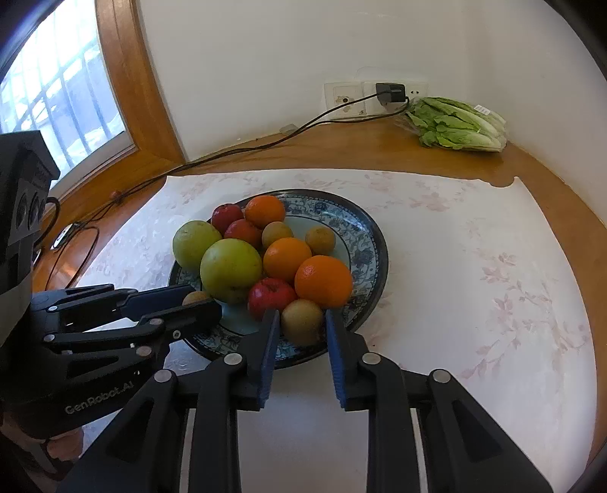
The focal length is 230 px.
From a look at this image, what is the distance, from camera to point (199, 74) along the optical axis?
32.7 cm

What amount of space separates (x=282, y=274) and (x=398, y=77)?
55.2 cm

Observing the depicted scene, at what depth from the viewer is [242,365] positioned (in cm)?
7.5

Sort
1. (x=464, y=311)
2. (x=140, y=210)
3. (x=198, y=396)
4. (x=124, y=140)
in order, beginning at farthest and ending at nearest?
1. (x=124, y=140)
2. (x=140, y=210)
3. (x=464, y=311)
4. (x=198, y=396)

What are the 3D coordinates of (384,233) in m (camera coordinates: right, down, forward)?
(0.071, -0.022, 0.198)

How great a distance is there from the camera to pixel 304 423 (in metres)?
0.11

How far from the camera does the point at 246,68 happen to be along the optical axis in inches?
13.62

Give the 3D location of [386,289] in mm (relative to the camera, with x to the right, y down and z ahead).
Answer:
(59, 23, 160)

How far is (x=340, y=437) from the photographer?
10.0 centimetres

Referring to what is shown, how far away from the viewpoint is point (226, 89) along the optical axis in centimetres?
36.8

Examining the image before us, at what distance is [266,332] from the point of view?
0.320 ft

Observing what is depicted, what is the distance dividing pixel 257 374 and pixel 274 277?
0.272 ft

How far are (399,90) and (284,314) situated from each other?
482 millimetres

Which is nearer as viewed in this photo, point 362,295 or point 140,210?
point 362,295

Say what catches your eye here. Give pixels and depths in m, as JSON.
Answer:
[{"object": "red apple", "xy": [271, 295], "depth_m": 0.135}, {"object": "cloth", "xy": [474, 288], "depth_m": 0.142}]

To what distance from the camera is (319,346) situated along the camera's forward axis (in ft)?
0.41

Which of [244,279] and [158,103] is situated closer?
[244,279]

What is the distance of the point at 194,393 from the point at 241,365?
20mm
